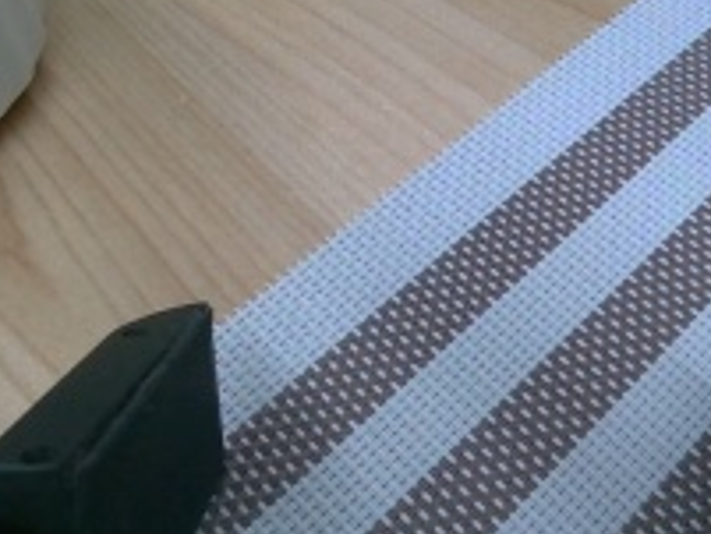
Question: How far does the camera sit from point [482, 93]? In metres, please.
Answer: 0.140 m.

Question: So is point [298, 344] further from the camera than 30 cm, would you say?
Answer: No.

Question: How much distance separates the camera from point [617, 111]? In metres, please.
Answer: 0.134 m.

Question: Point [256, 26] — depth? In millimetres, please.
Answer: 154 mm.

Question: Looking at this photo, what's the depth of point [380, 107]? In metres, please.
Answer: 0.140 m.

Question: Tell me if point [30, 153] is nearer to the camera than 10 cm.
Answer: No.

